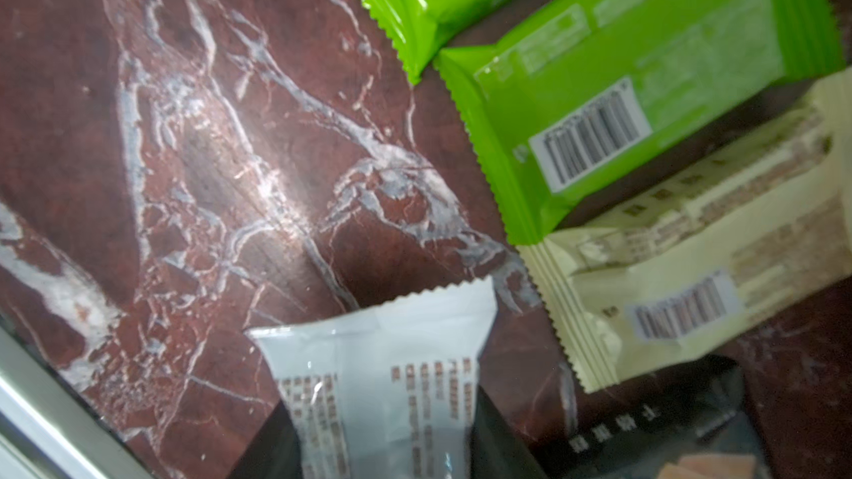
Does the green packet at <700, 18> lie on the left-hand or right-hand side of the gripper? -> Right
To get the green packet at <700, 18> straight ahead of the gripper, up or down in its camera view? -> Up
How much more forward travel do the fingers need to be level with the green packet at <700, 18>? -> 0.9 inches
